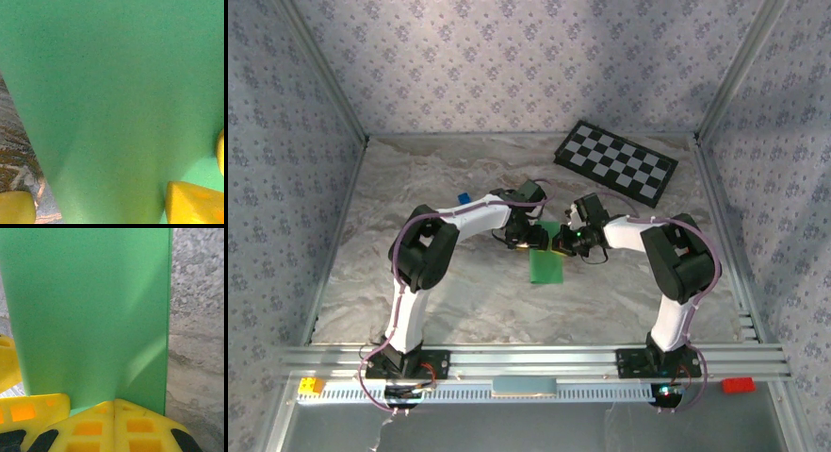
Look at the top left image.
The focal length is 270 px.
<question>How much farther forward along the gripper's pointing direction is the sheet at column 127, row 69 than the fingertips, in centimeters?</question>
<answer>0.6</answer>
